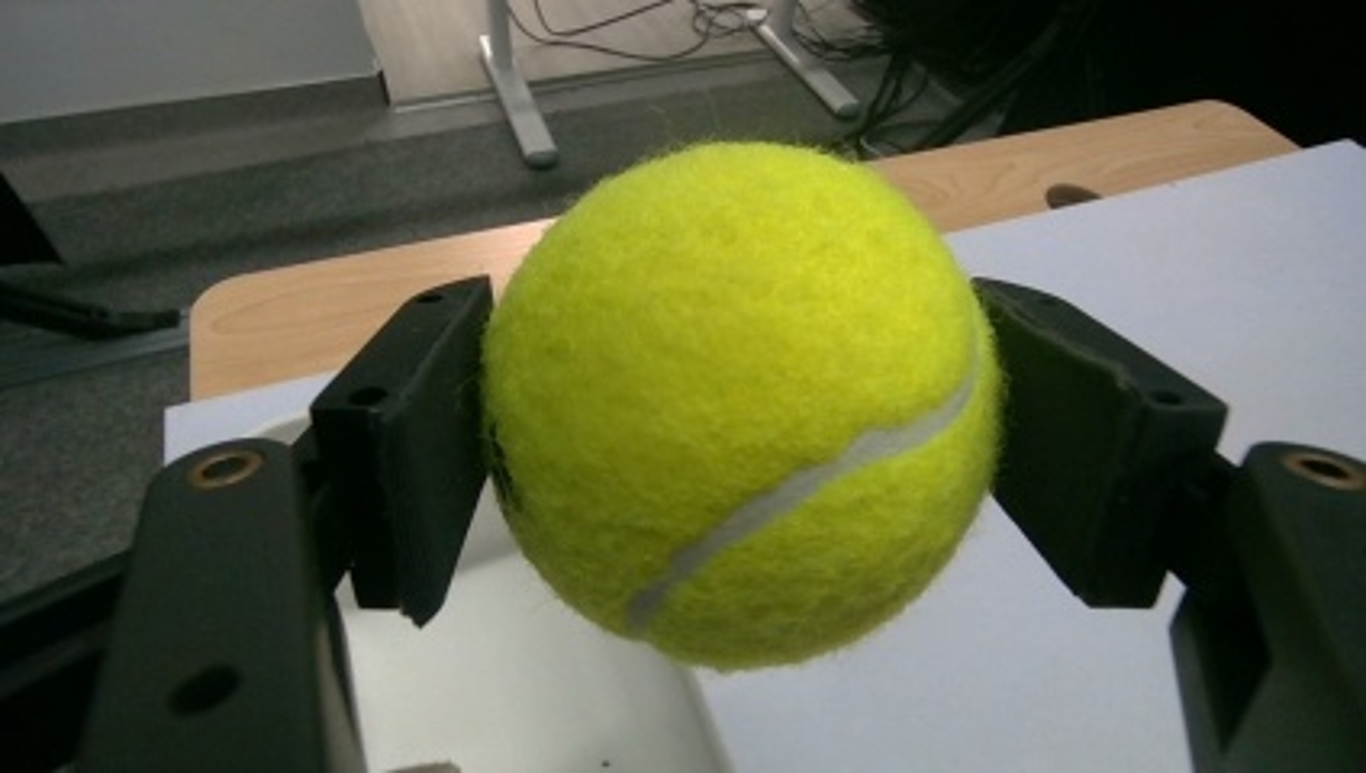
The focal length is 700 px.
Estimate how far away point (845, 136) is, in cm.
175.5
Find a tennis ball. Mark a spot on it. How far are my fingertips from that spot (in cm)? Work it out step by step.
Where the fingertips would meet: at (713, 356), depth ≈ 10.8 cm
Tennis ball: at (742, 375), depth ≈ 5.8 cm
Ahead = object depth - fingertip depth = 5.8 - 10.8 = -5.0 cm
Right of the fingertips ≈ 0.0 cm
Down from the fingertips ≈ 0.4 cm
Total distance = √(ahead² + right² + down²) = √((-5.0)² + 0.0² + 0.4²) = 5.0 cm
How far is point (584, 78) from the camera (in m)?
1.805
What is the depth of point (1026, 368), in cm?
9.1
